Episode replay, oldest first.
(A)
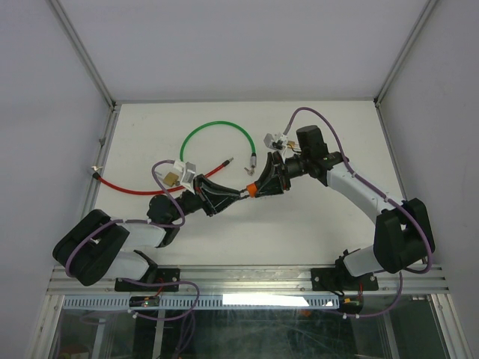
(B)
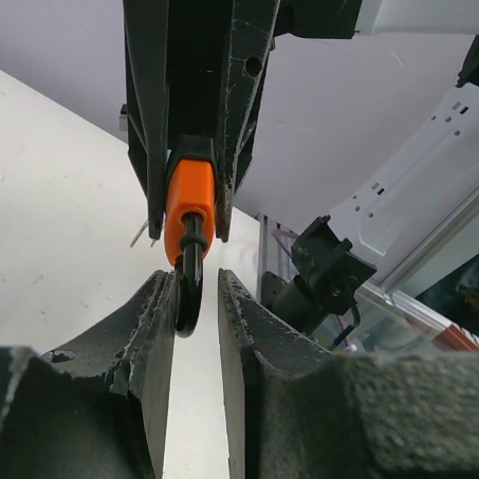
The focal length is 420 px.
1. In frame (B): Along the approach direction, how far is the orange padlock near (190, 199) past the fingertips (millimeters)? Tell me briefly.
Around 29 millimetres forward.
